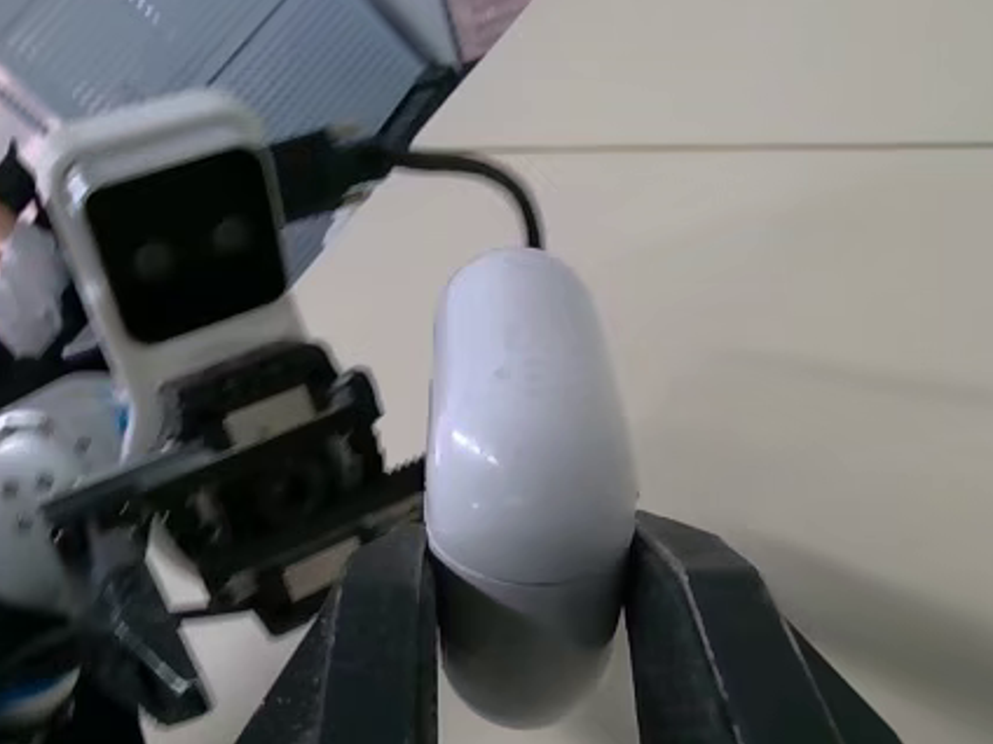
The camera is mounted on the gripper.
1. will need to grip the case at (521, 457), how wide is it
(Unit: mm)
Maybe 20 millimeters.
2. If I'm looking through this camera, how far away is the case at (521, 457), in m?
It's 0.083 meters away.
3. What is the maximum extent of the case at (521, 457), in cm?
5.5 centimeters, roughly.
